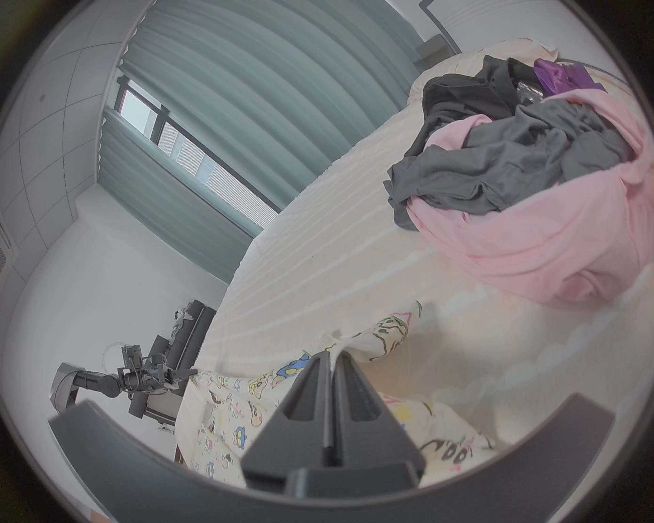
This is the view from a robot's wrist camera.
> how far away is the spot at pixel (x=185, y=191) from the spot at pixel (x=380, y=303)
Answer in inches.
approximately 85.5 inches
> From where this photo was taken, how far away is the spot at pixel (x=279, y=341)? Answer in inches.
approximately 12.2 inches
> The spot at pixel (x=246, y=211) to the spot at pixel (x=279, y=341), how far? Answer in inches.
approximately 69.0 inches
